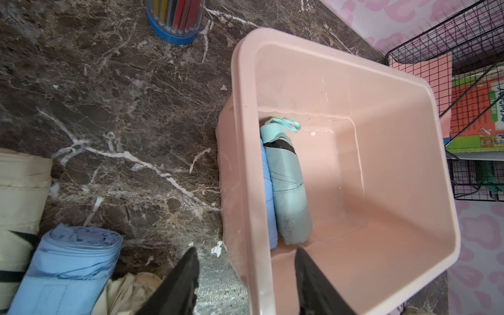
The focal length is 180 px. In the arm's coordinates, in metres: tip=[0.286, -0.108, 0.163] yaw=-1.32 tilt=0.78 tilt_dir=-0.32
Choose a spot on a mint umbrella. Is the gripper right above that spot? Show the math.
Mint umbrella: pixel (286, 188)
Spot straight below the gripper: (191, 217)
Gap right in the picture ≈ 0.109 m
Gap up in the picture ≈ 0.034 m
Picture right, in the arm's axes = (cos(yaw), sin(yaw)) = (cos(-1.32), sin(-1.32)) = (0.248, -0.969)
Picture up, in the arm's axes = (-sin(yaw), cos(yaw)) = (0.969, 0.248)
Move = gap right × picture right + gap up × picture up = 0.109 × (0.248, -0.969) + 0.034 × (0.969, 0.248) = (0.060, -0.097) m
Target = tip + move = (0.286, -0.108) + (0.060, -0.097) = (0.346, -0.205) m
Distance to move = √(0.060² + (-0.097)²) = 0.114 m
Lined up (within 0.02 m)? 0.114 ≥ 0.02, so no
